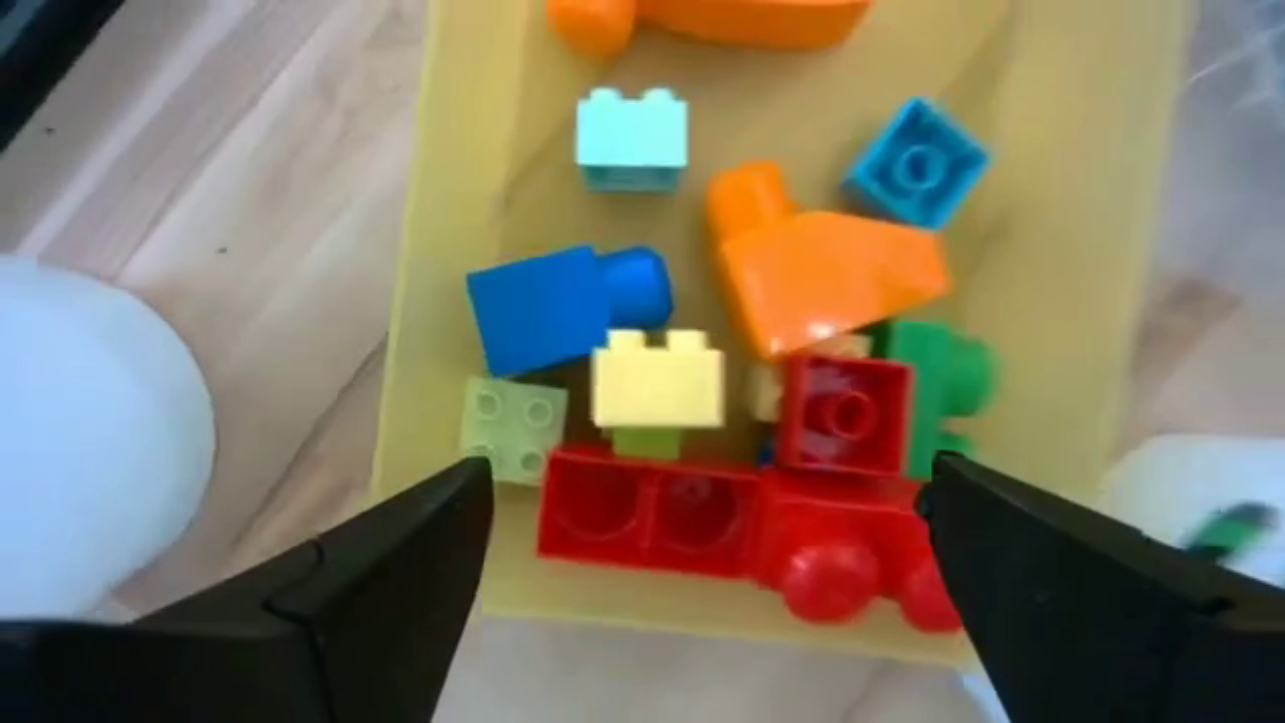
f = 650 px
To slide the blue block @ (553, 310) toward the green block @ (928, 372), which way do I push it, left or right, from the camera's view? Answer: right
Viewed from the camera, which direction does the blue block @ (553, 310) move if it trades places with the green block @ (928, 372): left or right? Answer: right
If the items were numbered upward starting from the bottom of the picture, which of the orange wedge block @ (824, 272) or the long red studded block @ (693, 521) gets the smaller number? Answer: the long red studded block
